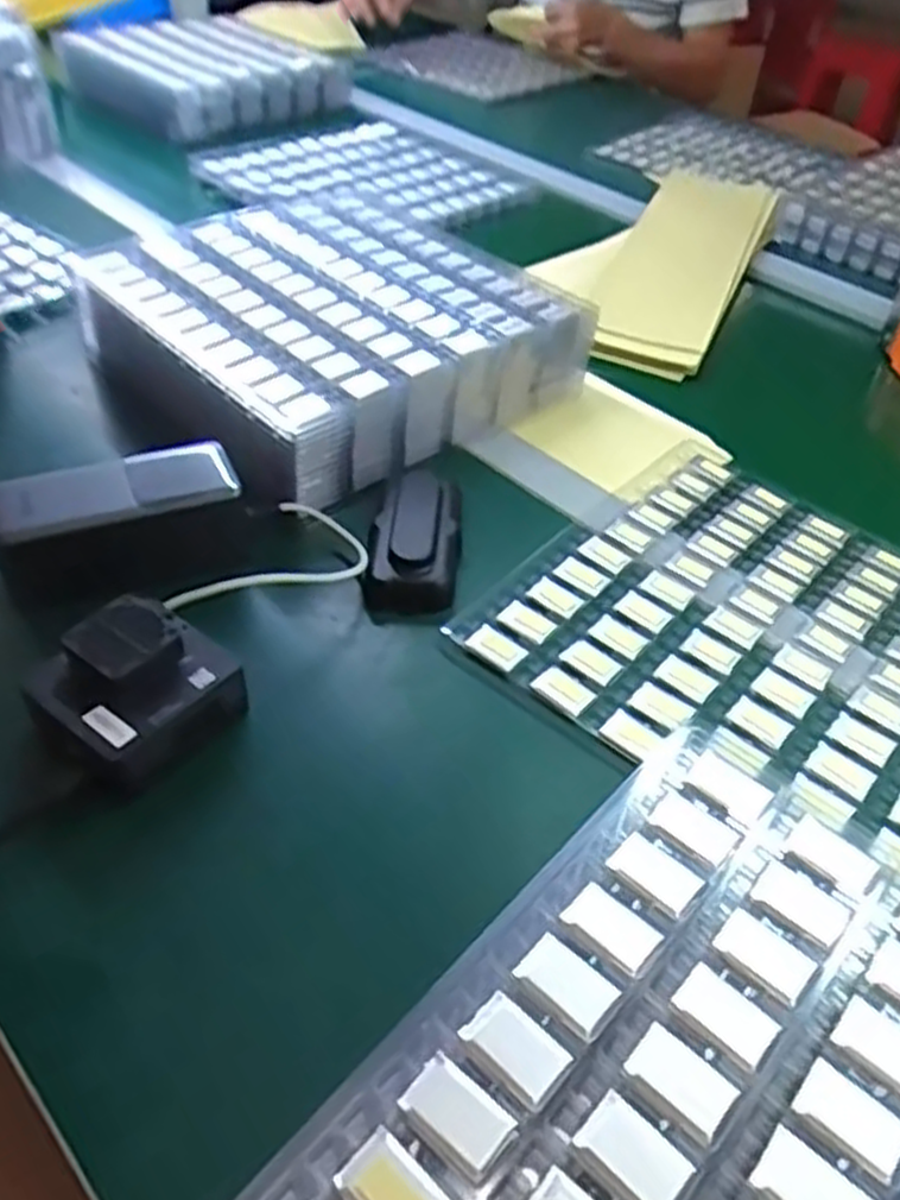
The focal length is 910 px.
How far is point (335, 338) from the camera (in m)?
0.622
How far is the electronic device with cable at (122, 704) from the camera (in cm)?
42.3
